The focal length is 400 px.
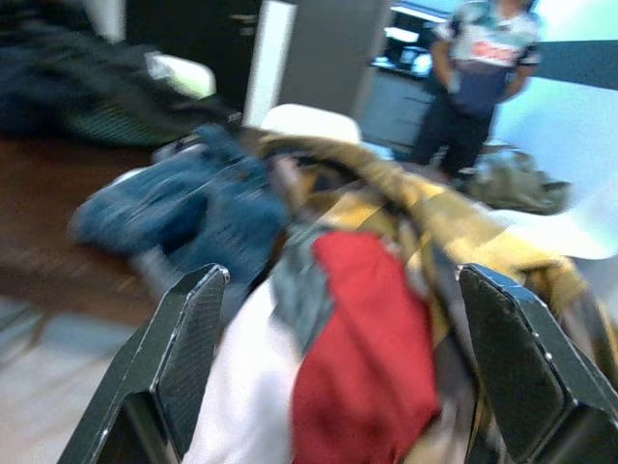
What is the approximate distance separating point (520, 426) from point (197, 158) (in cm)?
48.4

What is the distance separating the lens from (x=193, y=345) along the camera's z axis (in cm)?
8.5

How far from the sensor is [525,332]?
7.9 cm

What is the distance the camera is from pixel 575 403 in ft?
0.21

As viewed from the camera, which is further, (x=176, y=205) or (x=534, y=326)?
(x=176, y=205)

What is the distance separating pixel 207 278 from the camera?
0.326ft

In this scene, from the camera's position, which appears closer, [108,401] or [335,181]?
[108,401]

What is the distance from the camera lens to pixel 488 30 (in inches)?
47.35

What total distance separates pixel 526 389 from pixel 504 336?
0.040 ft

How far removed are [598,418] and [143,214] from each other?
1.361 ft

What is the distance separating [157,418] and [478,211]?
31.3cm

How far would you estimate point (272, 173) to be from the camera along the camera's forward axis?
0.54 metres

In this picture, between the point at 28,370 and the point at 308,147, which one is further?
the point at 28,370

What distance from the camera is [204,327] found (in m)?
0.09

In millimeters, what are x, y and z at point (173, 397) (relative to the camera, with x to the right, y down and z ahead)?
(-26, 31, 73)

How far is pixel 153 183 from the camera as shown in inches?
17.42

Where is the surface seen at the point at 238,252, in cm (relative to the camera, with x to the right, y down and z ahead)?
(-6.7, 1.9, 36.1)

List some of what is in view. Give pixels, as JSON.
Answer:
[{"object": "jeans", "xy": [184, 208]}, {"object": "red cloth", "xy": [368, 358]}]
